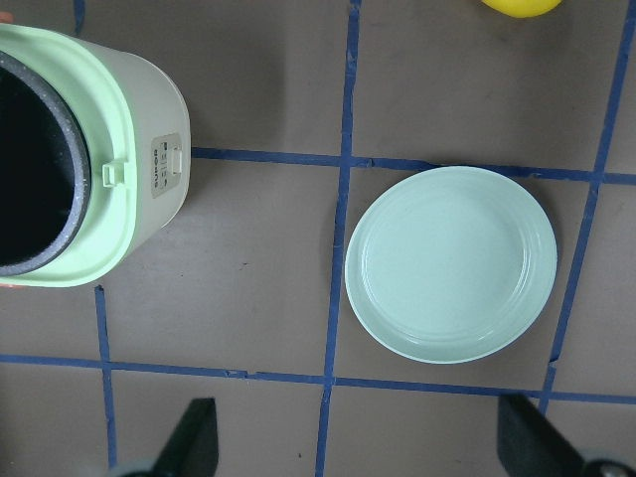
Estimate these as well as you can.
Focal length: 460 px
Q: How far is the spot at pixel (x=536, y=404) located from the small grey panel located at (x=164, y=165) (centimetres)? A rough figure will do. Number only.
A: 46
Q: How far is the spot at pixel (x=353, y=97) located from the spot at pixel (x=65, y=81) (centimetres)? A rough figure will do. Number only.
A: 24
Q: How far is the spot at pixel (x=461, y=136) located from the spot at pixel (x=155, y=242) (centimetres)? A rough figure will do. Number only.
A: 32
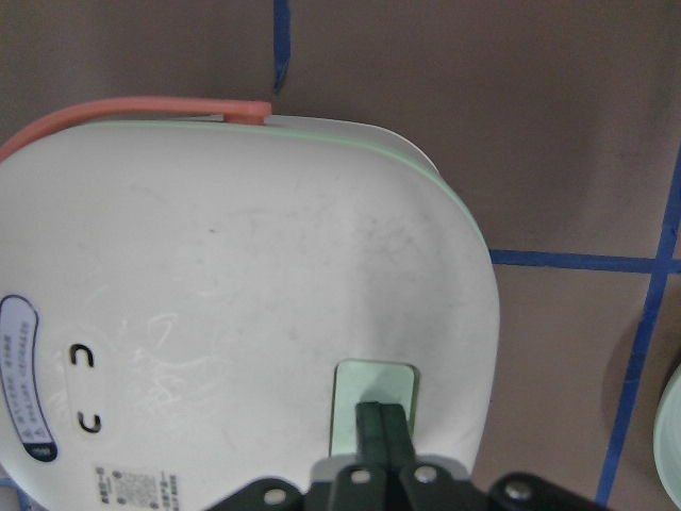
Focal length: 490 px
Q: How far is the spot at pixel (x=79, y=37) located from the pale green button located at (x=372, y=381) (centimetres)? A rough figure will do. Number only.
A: 29
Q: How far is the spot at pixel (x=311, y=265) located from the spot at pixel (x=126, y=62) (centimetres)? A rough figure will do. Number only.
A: 24
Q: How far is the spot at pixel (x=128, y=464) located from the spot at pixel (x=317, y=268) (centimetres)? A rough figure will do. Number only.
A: 10
